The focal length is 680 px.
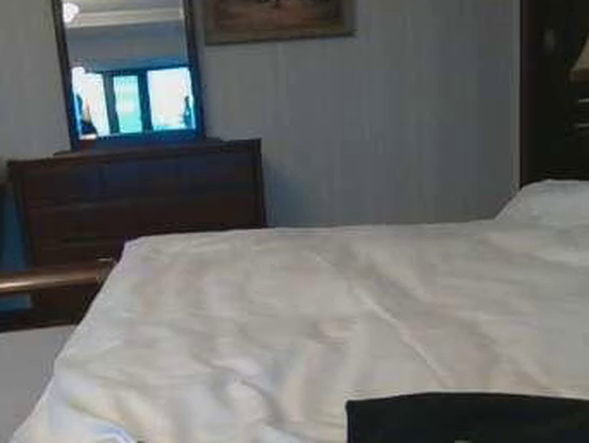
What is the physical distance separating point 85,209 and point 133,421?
8.845ft

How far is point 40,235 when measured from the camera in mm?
3106

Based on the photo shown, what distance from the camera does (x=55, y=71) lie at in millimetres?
3524

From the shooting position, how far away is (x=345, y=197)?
3.89 m

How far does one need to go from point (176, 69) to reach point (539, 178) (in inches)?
81.87

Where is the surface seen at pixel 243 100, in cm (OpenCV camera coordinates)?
(-27.5, -63.6, 372.7)

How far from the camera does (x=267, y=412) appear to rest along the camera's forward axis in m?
0.57

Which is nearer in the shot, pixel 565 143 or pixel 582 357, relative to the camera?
pixel 582 357

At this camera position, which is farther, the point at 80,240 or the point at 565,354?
the point at 80,240

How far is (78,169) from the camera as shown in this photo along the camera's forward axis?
3.11 metres

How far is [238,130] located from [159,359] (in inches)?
121.36

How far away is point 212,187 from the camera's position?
10.618 feet

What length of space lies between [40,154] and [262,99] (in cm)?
120.5

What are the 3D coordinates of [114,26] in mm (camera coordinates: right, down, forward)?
(-912, -977, 3528)

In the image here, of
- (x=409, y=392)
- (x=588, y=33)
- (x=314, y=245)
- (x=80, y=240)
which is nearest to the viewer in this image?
(x=409, y=392)

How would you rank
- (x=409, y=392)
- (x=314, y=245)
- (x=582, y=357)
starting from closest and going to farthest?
(x=409, y=392) → (x=582, y=357) → (x=314, y=245)

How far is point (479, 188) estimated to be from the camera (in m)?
4.03

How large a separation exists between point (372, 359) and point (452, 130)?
11.256 ft

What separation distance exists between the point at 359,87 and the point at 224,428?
134.93 inches

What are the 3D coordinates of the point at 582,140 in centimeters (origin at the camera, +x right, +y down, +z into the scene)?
(158.0, -43.5, 386.9)

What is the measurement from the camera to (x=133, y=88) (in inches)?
140.87

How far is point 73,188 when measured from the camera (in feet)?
10.22

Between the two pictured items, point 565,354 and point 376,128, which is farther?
point 376,128
